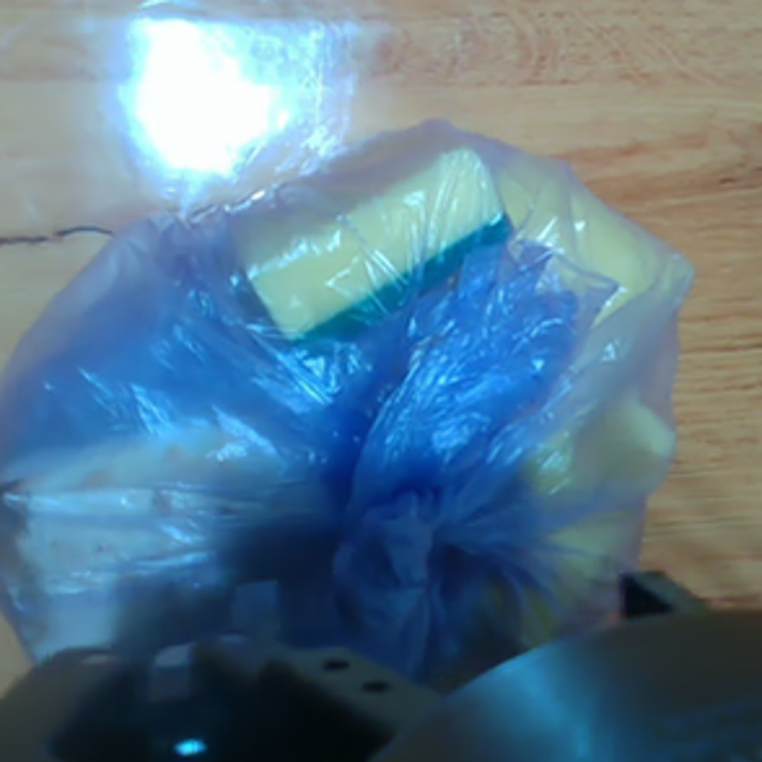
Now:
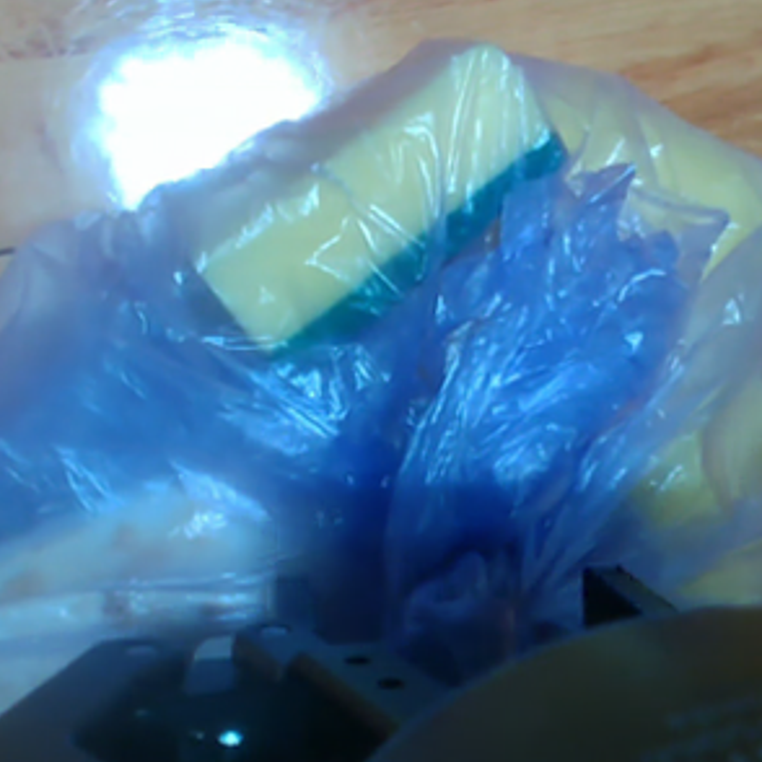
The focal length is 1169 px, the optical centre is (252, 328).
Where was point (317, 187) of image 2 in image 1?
[339, 232]
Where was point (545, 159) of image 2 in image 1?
[496, 233]
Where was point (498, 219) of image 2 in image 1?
[459, 269]
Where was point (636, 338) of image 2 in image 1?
[539, 363]
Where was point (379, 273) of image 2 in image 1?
[374, 297]
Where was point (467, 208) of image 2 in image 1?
[439, 259]
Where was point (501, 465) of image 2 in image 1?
[437, 436]
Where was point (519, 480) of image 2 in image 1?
[448, 448]
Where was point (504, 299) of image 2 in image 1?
[455, 325]
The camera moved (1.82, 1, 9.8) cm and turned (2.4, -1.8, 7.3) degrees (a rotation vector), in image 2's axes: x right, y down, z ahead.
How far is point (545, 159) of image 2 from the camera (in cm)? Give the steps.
In image 1: (496, 233)
Lens distortion: small
Corrected for the turn = (496, 233) rotated by (-2.4, 1.8, -7.3) degrees = (523, 249)
Parallax in y = 249 - 159 = 90 px
Pixels from centre = 249 - 328 = -79 px
Depth = (focal length × move down - pixels from centre × move ahead) / parallax = (1169 × 1 - (-79) × 9.8) / 90 = (1169 - (-774.2)) / 90 = 1943.2 / 90 = 21.6 cm
